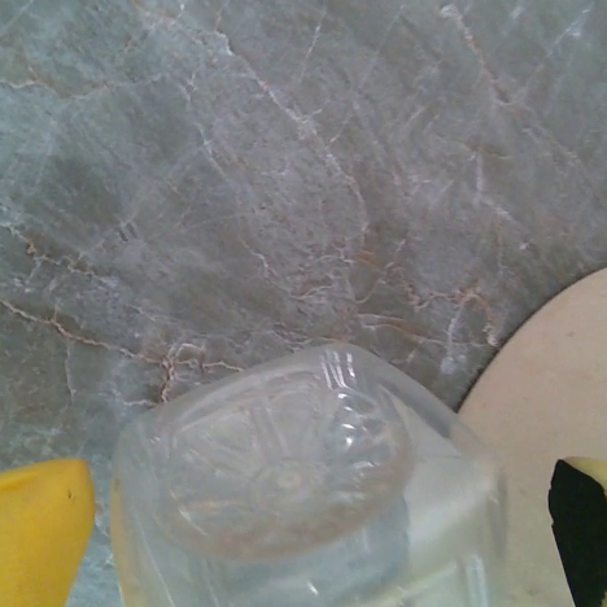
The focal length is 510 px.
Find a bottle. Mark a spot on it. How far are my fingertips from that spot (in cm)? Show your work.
Where the fingertips would meet: pixel (316, 485), depth ≈ 9.4 cm
Bottle: pixel (309, 480), depth ≈ 12.6 cm
Forward = object depth - fingertip depth = 12.6 - 9.4 = 3.2 cm
Right of the fingertips ≈ -0.1 cm
Down from the fingertips ≈ 1.1 cm
Total distance = √(forward² + right² + down²) = √(3.2² + (-0.1)² + 1.1²) = 3.4 cm
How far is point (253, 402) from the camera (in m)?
0.126
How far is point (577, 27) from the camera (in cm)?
16.2
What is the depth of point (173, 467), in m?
0.119
